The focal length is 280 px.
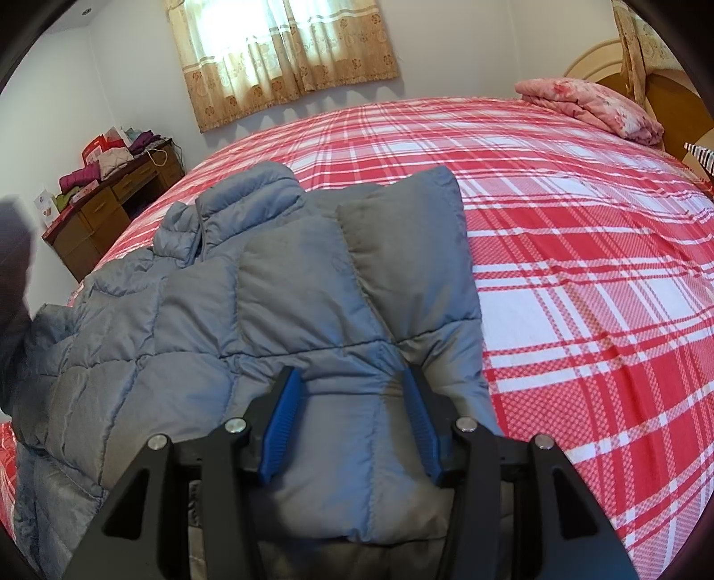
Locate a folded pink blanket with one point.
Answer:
(594, 107)

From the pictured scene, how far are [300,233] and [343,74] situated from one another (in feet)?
6.182

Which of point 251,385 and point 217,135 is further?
point 217,135

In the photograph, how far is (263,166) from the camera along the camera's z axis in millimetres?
242

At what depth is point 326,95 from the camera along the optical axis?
1.477m

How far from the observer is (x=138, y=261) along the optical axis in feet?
0.791

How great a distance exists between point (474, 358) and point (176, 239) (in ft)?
0.920

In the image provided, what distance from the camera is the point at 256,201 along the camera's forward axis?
228 mm

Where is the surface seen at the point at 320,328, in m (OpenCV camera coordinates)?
(-0.012, 0.011, 0.123)

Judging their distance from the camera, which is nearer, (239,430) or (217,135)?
(239,430)

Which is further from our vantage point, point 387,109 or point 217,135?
point 217,135

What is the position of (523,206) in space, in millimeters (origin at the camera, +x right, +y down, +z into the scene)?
(158, -88, 199)

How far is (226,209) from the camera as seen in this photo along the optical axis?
0.746ft

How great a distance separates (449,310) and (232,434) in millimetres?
98

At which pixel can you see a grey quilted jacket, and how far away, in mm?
(250, 286), 141 mm

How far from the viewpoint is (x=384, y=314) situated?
122 mm

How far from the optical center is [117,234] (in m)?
1.147

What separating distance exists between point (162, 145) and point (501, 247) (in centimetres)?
230.3

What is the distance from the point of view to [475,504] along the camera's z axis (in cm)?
4.4

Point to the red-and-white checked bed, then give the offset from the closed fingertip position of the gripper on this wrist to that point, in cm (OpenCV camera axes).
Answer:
[558, 223], offset (17.7, -10.4, 4.5)
